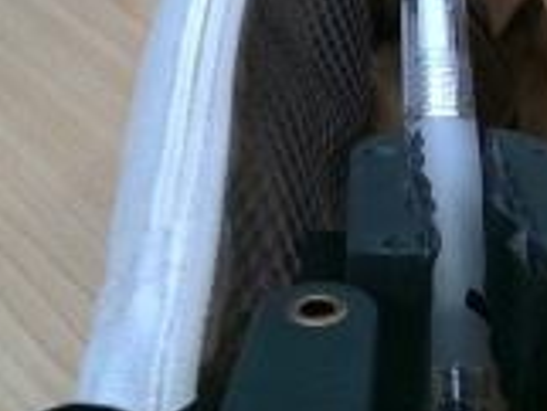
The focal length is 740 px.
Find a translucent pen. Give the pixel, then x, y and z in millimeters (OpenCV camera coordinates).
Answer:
[443,66], at (26, -22, 111)

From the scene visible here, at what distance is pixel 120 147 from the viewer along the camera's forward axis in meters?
0.276

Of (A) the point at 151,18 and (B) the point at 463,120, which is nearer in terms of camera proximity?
(B) the point at 463,120

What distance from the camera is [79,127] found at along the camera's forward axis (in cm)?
28.7

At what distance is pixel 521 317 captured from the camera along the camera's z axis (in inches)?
3.01

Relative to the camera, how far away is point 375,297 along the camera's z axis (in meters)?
0.077

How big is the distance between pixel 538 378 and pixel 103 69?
0.259 meters

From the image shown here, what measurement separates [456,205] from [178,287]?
0.036m

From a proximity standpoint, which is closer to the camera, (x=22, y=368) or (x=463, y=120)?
(x=463, y=120)

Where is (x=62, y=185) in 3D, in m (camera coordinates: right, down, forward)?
(-0.072, -0.008, 0.270)

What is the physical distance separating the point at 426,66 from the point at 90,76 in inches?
8.57

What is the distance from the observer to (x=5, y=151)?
289mm

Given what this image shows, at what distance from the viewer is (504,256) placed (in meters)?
0.082

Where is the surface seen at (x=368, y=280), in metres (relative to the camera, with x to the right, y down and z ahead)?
(0.010, 0.008, 0.077)

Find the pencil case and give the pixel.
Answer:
(185, 164)

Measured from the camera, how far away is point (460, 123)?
0.103m

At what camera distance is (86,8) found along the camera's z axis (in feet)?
1.099

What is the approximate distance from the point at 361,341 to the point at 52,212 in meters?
0.214
